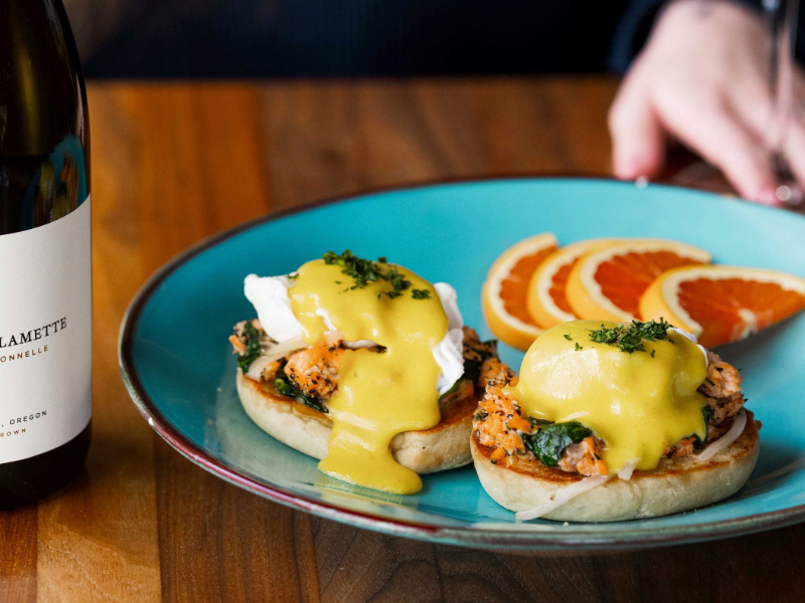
1. Next: overall length of the toasted english muffin half at (619, 491). (Unit: inches)
Roughly 3.2 inches at its longest.
2. Distance of the toasted english muffin half at (619, 491) relative to the eggs benedict at (612, 424)? (Unit: inches)
Just about 0.8 inches.
3. From the camera, how far is the toasted english muffin half at (619, 491)? (Unit: inches)
Estimated at 22.2 inches.
